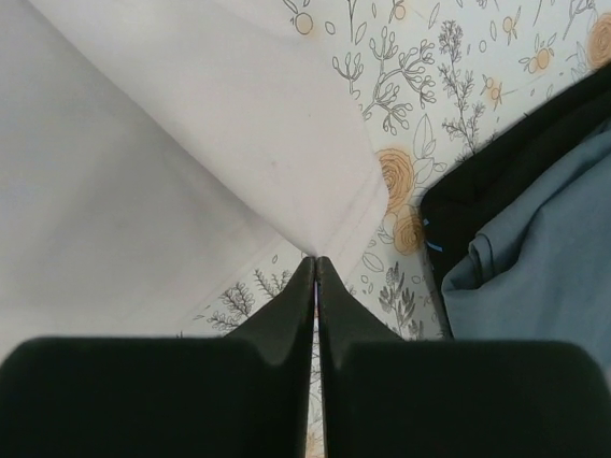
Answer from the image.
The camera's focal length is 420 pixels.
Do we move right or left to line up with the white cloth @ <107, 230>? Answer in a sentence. For the white cloth @ <107, 230>, it's left.
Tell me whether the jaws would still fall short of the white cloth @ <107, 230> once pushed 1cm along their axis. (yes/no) Yes.
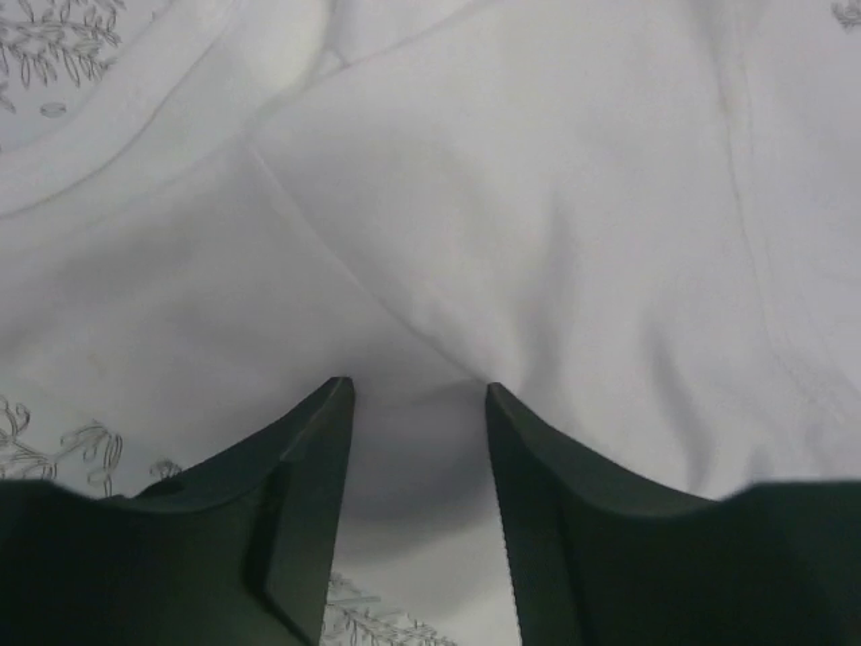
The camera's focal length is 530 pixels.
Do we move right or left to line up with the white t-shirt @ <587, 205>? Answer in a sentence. For the white t-shirt @ <587, 205>, it's right.
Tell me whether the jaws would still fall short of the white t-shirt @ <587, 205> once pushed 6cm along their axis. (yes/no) No.
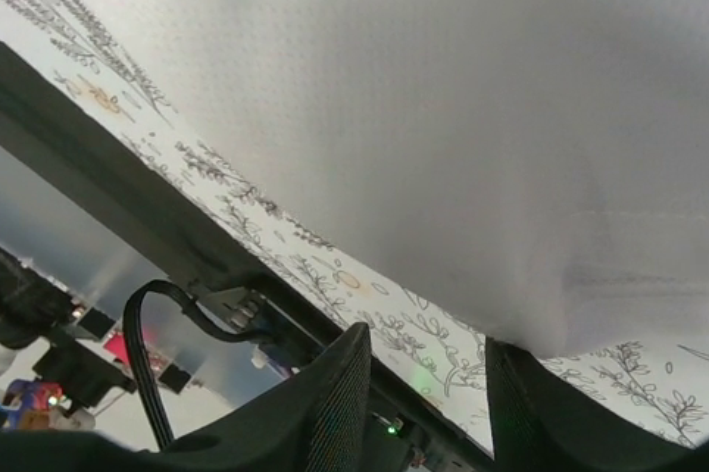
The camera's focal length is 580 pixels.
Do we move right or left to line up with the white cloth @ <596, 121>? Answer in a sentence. For the white cloth @ <596, 121>, it's right.
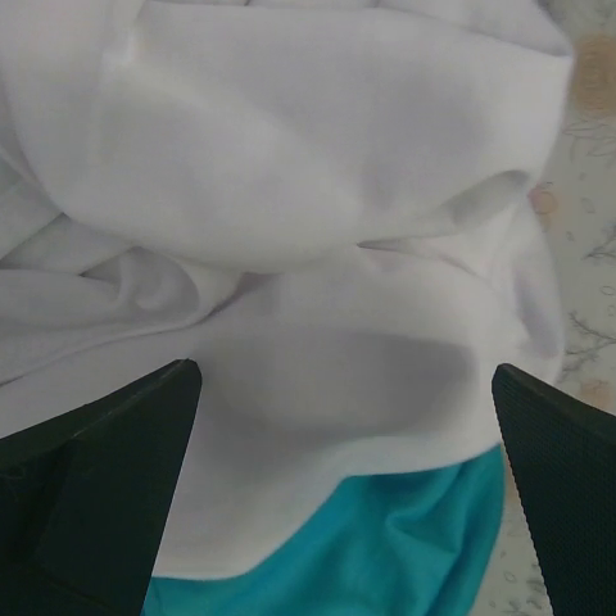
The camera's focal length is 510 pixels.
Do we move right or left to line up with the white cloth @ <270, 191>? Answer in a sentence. For the white cloth @ <270, 191>, it's left.
